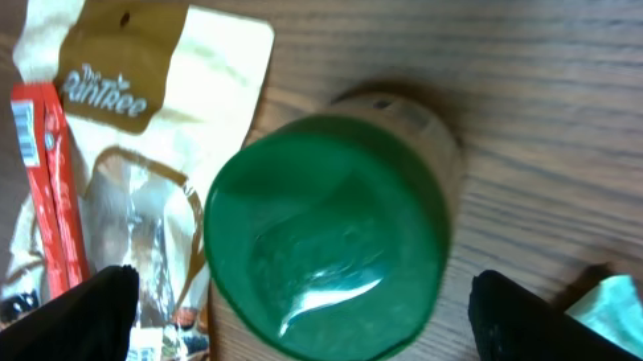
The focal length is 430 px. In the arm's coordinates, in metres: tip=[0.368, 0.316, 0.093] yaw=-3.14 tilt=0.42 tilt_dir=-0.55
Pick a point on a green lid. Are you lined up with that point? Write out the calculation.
Green lid: pixel (326, 218)
Spot straight below the gripper: (317, 271)
Error right in the picture ≈ 0.001 m
Error up in the picture ≈ 0.013 m
Picture right, in the arm's axes = (cos(yaw), sin(yaw)) = (cos(-3.14), sin(-3.14)) = (-1.000, -0.002)
Picture up, in the arm's axes = (-sin(yaw), cos(yaw)) = (0.002, -1.000)
Move = error right × picture right + error up × picture up = 0.001 × (-1.000, -0.002) + 0.013 × (0.002, -1.000) = (-0.001, -0.013) m
New position = tip + move = (0.368, 0.316) + (-0.001, -0.013) = (0.367, 0.303) m
Length of the move = √((-0.001)² + (-0.013)²) = 0.013 m
Lined up (within 0.02 m)? 0.013 < 0.02, so yes
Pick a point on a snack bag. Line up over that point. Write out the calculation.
Snack bag: pixel (155, 66)
Spot straight below the gripper: (317, 271)
Error right in the picture ≈ -0.109 m
Error up in the picture ≈ 0.042 m
Picture right, in the arm's axes = (cos(yaw), sin(yaw)) = (cos(-3.14), sin(-3.14)) = (-1.000, -0.002)
Picture up, in the arm's axes = (-sin(yaw), cos(yaw)) = (0.002, -1.000)
Move = error right × picture right + error up × picture up = -0.109 × (-1.000, -0.002) + 0.042 × (0.002, -1.000) = (0.109, -0.042) m
New position = tip + move = (0.368, 0.316) + (0.109, -0.042) = (0.477, 0.274) m
Length of the move = √(0.109² + (-0.042)²) = 0.117 m
Already lined up (within 0.02 m)? 0.117 ≥ 0.02, so no
